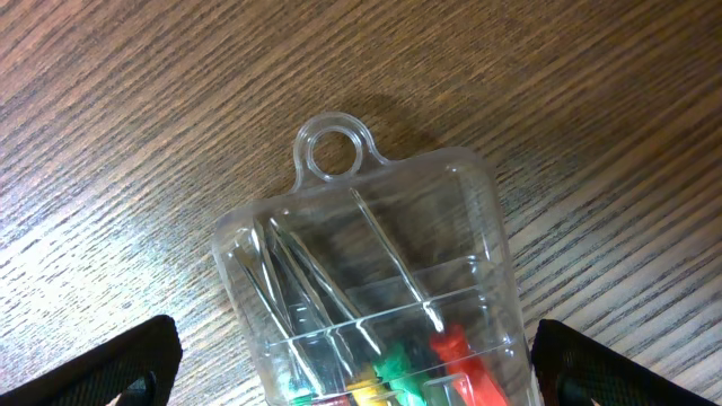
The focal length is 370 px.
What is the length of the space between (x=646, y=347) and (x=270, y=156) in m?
0.134

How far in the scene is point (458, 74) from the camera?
0.332 ft

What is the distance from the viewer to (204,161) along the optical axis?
0.341 ft

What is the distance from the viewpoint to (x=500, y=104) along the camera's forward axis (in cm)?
10.3

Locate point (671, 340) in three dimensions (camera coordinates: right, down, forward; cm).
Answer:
(10.1, 4.5, 11.7)

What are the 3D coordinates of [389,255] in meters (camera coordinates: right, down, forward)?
(0.010, 0.016, 0.109)

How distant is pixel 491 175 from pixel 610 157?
0.117ft

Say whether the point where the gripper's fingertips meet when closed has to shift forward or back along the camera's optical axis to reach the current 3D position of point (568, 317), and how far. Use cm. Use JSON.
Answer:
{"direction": "forward", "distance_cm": 2.0}

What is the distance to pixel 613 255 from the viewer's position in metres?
0.111

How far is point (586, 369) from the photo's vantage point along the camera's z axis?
0.074 m

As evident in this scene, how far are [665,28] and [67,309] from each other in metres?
0.192

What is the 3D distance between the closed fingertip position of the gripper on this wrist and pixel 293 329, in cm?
2.5

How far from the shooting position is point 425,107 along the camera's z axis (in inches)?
4.04

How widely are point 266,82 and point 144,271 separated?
2.63 inches

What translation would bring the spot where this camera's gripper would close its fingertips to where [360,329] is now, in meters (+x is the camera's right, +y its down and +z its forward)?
(0.001, 0.003, 0.014)

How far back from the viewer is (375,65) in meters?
0.100

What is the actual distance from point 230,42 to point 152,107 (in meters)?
0.028

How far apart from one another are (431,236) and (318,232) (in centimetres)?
3.3

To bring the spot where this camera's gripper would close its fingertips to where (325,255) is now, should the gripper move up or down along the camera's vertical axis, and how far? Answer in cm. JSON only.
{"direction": "up", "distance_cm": 1.9}

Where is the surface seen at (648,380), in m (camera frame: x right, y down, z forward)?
(0.050, 0.031, 0.063)

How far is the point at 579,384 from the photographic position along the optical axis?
77mm

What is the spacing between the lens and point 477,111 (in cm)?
10.3
